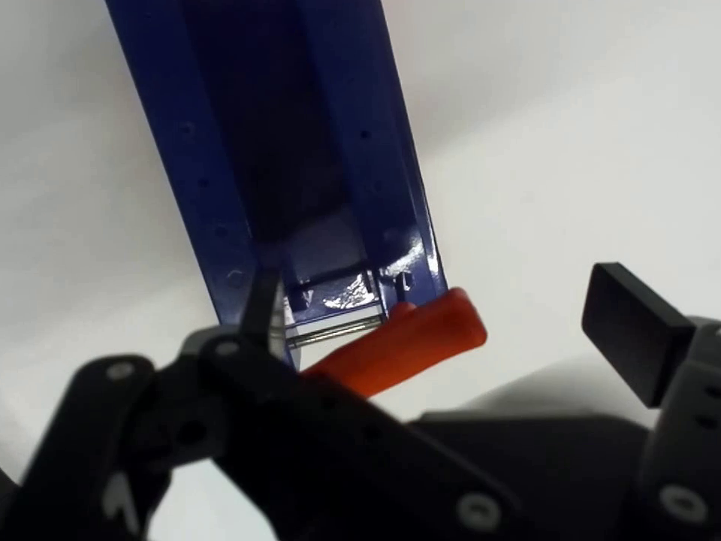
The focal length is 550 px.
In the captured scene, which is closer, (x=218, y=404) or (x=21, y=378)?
(x=218, y=404)

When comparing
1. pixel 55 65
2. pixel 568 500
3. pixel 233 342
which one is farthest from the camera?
pixel 55 65

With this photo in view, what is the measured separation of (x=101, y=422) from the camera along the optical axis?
8.7cm

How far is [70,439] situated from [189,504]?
276 mm

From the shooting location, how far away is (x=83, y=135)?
0.303 meters

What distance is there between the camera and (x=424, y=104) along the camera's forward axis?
303 millimetres

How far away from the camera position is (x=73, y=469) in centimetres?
7.7

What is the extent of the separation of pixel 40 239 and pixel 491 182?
0.256 metres

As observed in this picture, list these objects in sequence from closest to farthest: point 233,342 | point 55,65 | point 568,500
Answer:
point 568,500
point 233,342
point 55,65

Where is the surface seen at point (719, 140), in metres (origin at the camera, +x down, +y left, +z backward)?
(-0.072, -0.198, -0.306)

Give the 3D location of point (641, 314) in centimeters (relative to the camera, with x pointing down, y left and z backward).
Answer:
(1.0, -6.6, -12.9)

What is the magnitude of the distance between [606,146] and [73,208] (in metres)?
0.300

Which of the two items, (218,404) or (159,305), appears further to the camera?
(159,305)

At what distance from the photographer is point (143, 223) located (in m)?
0.312

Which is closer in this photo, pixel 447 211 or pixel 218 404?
pixel 218 404

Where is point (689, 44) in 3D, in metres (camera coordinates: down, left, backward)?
(-0.122, -0.178, -0.300)

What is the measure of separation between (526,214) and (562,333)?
0.073 metres

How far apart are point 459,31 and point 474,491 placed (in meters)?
0.276

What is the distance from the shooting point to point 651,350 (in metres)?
0.126

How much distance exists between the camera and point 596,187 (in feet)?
1.021

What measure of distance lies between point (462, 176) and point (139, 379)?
24.4cm

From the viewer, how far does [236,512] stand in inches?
12.92

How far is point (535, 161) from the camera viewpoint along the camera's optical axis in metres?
0.308
